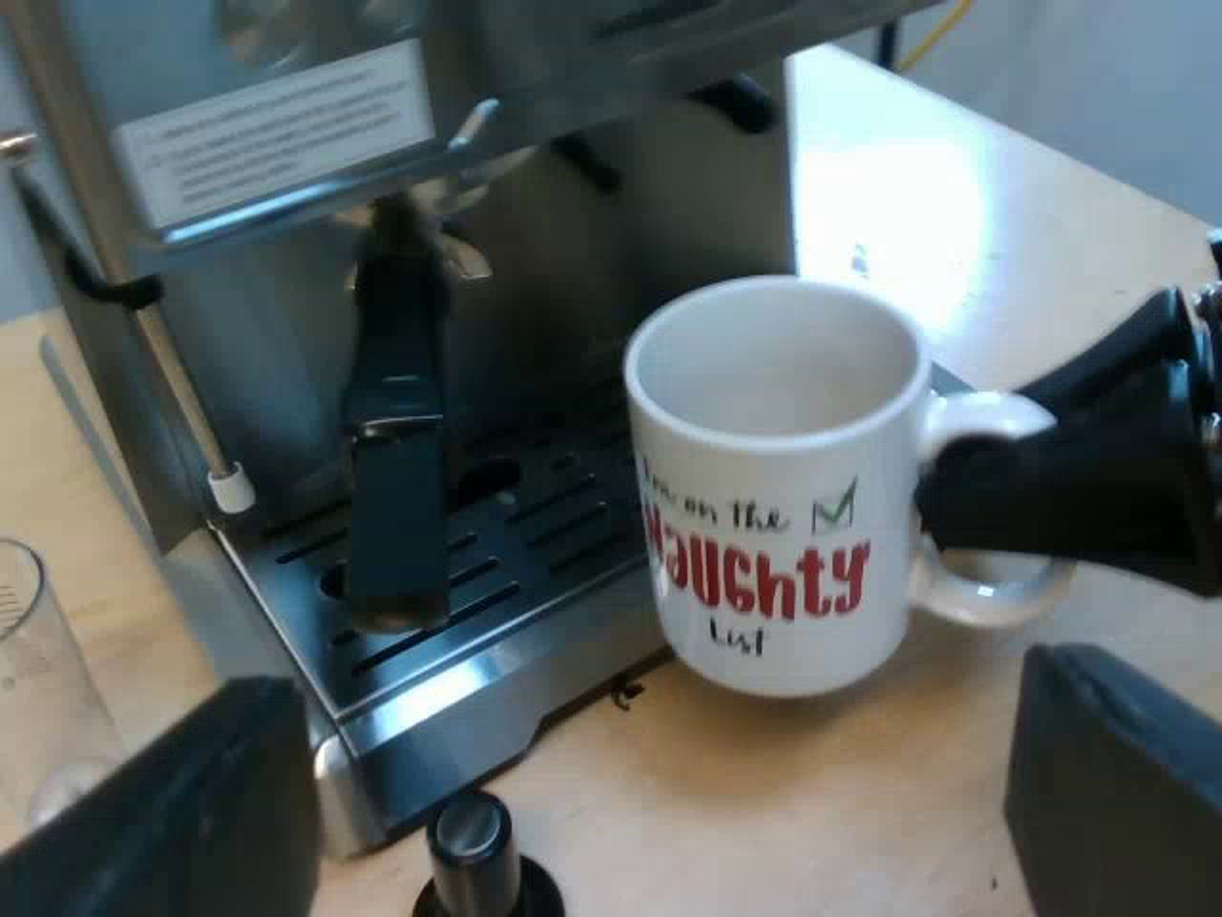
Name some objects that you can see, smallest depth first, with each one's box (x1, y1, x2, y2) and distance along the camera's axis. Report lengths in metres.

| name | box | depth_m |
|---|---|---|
| black portafilter | [916, 288, 1222, 596] | 0.266 |
| black portafilter | [342, 246, 449, 632] | 0.267 |
| black coffee tamper | [412, 791, 565, 917] | 0.328 |
| clear glass | [0, 539, 122, 850] | 0.371 |
| silver espresso machine | [0, 0, 930, 856] | 0.381 |

